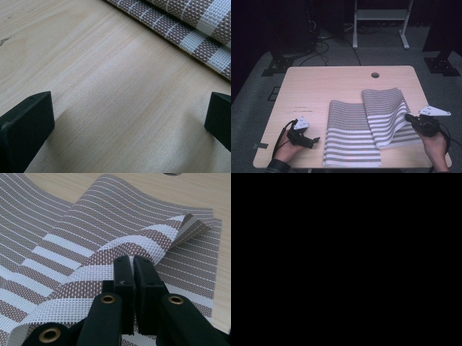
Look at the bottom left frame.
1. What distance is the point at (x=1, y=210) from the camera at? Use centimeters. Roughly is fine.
Approx. 29 centimeters.
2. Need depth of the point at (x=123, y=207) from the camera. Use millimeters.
Approx. 304 millimeters.
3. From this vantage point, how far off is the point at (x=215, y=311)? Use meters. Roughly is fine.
Approx. 0.20 meters.
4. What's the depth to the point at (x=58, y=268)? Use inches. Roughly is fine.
Approx. 9 inches.
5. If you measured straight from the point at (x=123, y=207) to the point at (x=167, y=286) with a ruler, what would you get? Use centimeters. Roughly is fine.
Approx. 16 centimeters.
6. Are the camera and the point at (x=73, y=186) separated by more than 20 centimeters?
Yes.
